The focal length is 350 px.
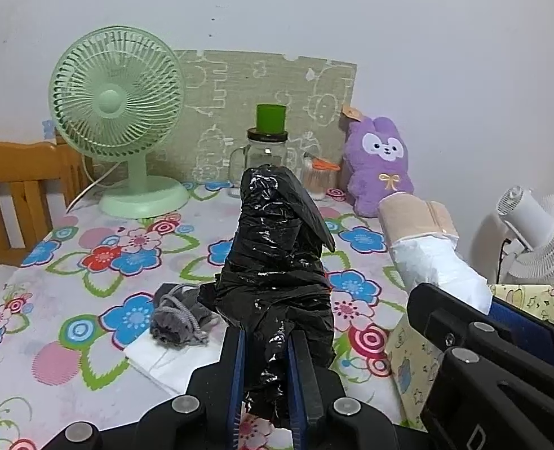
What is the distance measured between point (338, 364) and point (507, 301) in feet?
0.623

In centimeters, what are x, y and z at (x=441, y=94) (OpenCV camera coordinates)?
(38.0, -30.6, 70.1)

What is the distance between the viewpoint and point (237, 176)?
29.21 inches

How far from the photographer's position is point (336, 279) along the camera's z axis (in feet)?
1.496

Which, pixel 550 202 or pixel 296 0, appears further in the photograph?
pixel 550 202

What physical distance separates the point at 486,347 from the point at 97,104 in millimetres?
513

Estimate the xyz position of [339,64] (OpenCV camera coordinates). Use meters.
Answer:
(0.132, -0.335, 0.663)

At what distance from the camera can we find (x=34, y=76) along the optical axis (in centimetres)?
58.0

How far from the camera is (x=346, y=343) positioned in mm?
352

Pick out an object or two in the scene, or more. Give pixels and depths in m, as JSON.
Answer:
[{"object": "mint green desk fan", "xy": [117, 108], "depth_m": 0.440}]

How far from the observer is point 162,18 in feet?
1.904

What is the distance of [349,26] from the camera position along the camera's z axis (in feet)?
2.054

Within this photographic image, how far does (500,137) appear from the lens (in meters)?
0.758

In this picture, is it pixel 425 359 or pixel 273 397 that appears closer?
pixel 273 397

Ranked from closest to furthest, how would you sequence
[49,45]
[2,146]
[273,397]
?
[273,397], [49,45], [2,146]

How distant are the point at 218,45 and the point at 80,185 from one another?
417 millimetres

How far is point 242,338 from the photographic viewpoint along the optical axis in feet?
0.340

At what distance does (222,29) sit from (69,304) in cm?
56.5
